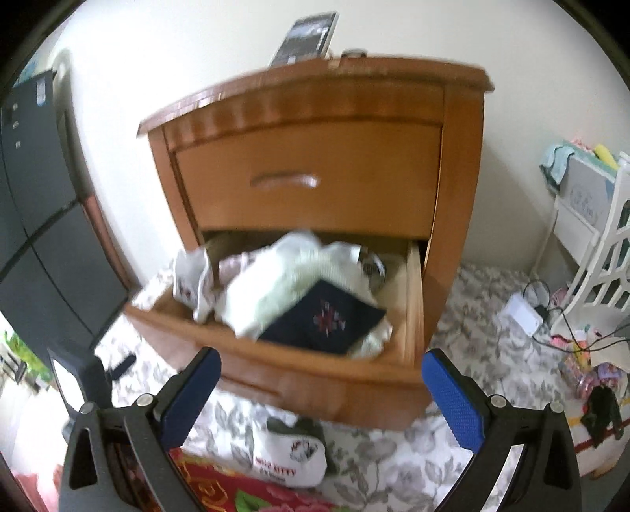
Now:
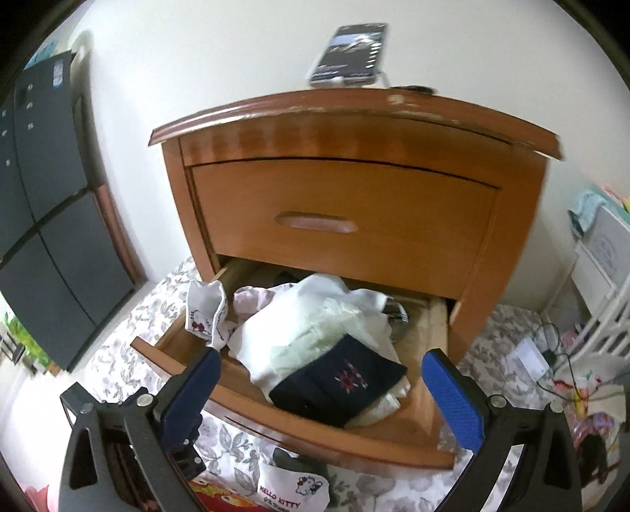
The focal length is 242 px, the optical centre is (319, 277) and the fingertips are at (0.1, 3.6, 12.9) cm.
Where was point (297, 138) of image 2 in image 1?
[261, 110]
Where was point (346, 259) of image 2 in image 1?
[315, 212]
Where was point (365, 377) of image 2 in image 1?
[342, 317]
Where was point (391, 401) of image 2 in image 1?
[374, 343]
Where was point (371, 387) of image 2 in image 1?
[350, 328]
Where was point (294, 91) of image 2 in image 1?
[255, 72]
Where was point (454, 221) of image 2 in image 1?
[405, 161]
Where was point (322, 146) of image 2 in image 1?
[282, 114]
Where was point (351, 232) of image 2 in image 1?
[317, 186]
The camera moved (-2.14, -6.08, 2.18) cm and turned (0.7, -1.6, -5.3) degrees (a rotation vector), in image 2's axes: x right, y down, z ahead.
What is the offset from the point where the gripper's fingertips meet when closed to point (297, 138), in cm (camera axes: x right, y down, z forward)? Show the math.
Same point in image 1: (261, 110)
Lens distortion: too large to triangulate
Depth ≈ 21.4 cm
Right of the camera ≈ -2.2 cm
Down from the camera ≈ -14.0 cm
From the fingertips = (right, down, depth) - fingertips = (-2.2, -14.0, 21.4) - (0.1, 3.6, 12.9) = (-2.3, -17.6, 8.5) cm
Would the fingertips close on that exact spot? no
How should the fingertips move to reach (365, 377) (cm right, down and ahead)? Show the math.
Same point in image 1: (342, 317)
Lens distortion: too large to triangulate
Depth ≈ 25.7 cm
Right of the camera ≈ 5.2 cm
Down from the camera ≈ 11.4 cm
From the fingertips = (right, down, depth) - fingertips = (5.2, 11.4, 25.7) - (0.1, 3.6, 12.9) = (5.1, 7.8, 12.8) cm
Would the fingertips close on that exact spot? no
